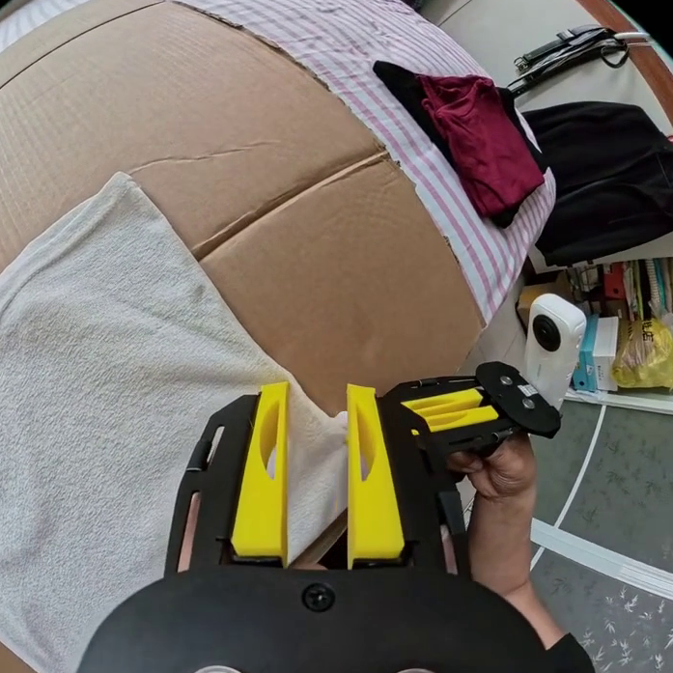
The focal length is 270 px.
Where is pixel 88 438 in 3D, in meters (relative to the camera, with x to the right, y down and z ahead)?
(-0.197, 0.072, 0.147)

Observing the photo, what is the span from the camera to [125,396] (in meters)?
0.168

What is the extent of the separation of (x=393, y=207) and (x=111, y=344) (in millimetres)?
355

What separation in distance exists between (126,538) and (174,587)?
221 mm

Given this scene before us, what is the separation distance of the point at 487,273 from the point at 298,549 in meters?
0.510

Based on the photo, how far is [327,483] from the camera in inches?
9.08

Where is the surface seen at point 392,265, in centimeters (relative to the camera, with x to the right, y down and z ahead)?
(7.0, -9.0, 33.6)

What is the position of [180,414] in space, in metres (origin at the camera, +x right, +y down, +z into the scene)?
(-0.121, 0.057, 0.181)

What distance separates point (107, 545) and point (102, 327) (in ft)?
0.647

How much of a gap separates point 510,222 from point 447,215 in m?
0.181

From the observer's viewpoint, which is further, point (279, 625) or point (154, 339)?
point (154, 339)

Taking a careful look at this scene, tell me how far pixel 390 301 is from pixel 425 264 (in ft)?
0.292

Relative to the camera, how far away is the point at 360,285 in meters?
0.311

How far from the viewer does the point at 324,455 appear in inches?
9.15

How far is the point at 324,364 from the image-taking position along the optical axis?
283 mm

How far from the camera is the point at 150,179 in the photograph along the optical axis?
21.6 cm

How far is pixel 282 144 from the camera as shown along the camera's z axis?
281 mm

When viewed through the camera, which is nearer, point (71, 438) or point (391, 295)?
point (71, 438)

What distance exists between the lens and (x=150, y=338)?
0.191 metres

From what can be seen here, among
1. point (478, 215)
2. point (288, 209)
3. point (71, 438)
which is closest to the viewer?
point (71, 438)

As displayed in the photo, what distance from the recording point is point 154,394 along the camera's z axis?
0.577 ft

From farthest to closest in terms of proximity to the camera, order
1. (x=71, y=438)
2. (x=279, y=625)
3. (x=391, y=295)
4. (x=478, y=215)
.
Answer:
(x=478, y=215)
(x=391, y=295)
(x=71, y=438)
(x=279, y=625)

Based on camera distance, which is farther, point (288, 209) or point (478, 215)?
point (478, 215)
